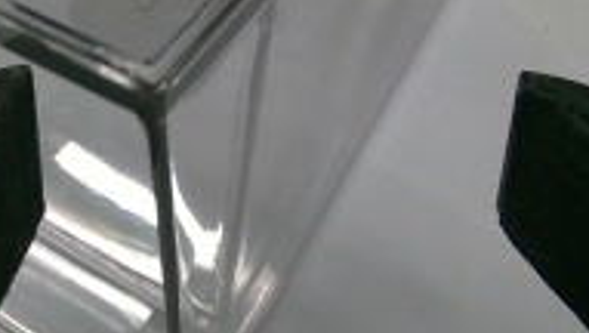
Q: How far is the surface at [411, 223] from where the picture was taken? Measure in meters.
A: About 0.176 m from the camera.
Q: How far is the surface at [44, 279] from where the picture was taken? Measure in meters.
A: About 0.154 m from the camera.
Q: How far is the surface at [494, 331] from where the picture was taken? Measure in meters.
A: About 0.163 m from the camera.
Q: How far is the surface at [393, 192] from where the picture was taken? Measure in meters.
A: About 0.180 m from the camera.
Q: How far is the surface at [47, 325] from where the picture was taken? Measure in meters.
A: About 0.149 m from the camera.
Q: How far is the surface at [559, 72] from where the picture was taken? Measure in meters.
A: About 0.211 m from the camera.
